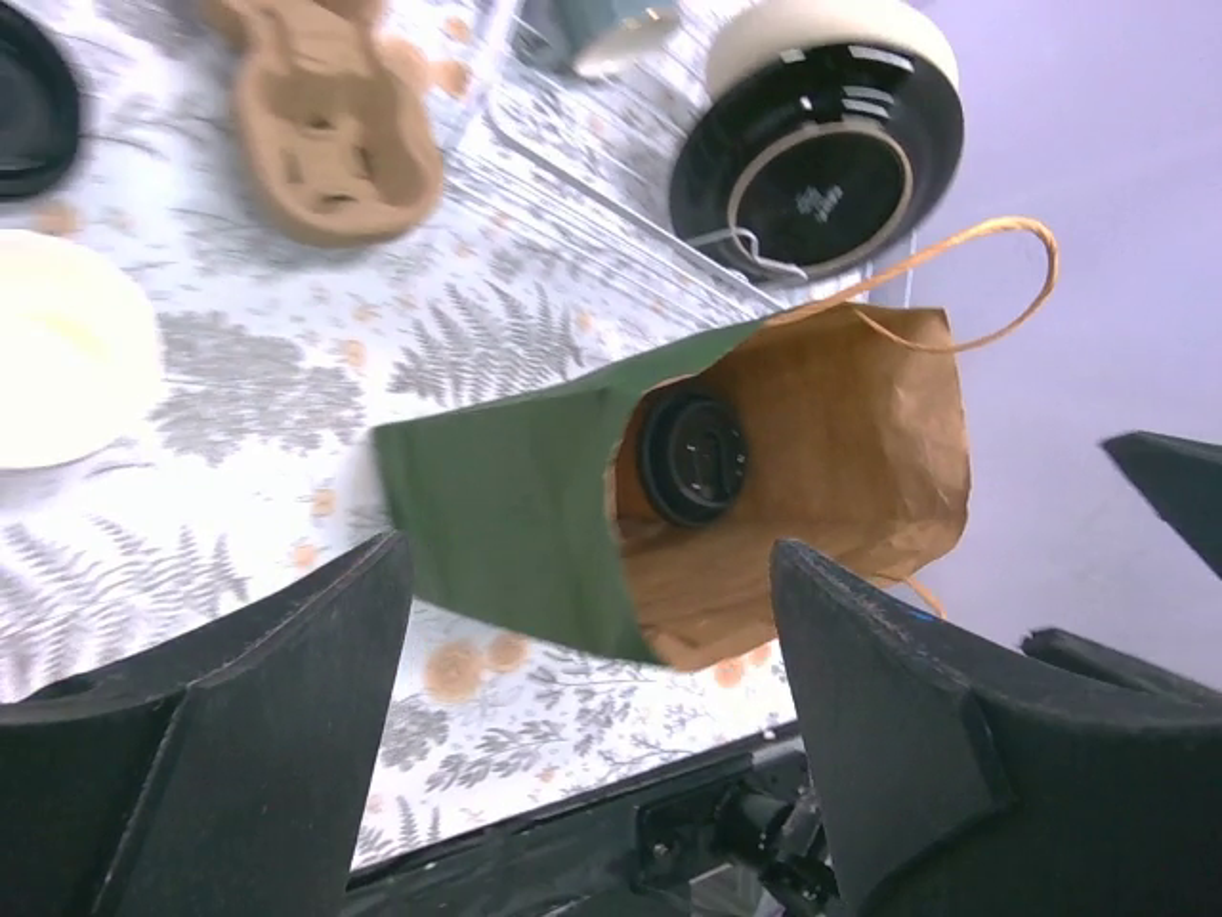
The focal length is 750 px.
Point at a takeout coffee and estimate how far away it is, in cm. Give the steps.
Position in the image: (692, 455)
Edges: (692, 386), (692, 526)
Apparent size = 526 - 386 = 140 px
Real size ≈ 8.8 cm
Distance = focal length · real size / apparent size = 750 · 8.8 / 140 = 47.1 cm
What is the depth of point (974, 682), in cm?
7.7
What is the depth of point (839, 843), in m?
0.109
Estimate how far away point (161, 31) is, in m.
0.422
